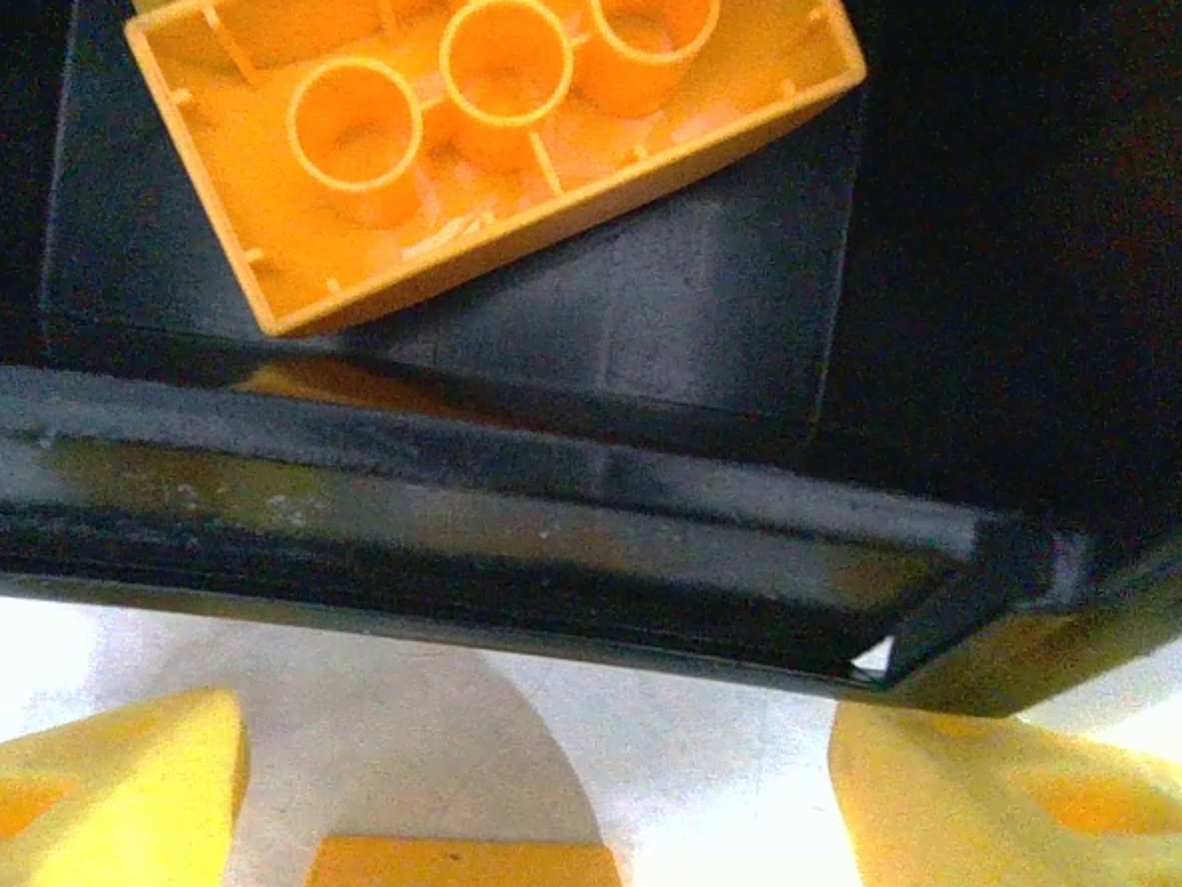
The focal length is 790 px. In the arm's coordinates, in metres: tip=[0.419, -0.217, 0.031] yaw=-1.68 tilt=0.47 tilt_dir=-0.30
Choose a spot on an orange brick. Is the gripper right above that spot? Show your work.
Orange brick: at (460, 876)
Spot straight below the gripper: (530, 698)
Error right in the image ≈ -0.010 m
Error up in the image ≈ -0.020 m
Image right, in the arm's axes = (cos(yaw), sin(yaw)) = (cos(-1.68), sin(-1.68)) = (-0.109, -0.994)
Image up, in the arm's axes = (-sin(yaw), cos(yaw)) = (0.994, -0.109)
Move = error right × image right + error up × image up = -0.010 × (-0.109, -0.994) + (-0.020) × (0.994, -0.109) = (-0.019, 0.012) m
New position = tip + move = (0.419, -0.217) + (-0.019, 0.012) = (0.400, -0.205) m
Length of the move = √((-0.019)² + 0.012²) = 0.022 m
Lined up (within 0.02 m)? 0.022 ≥ 0.02, so no
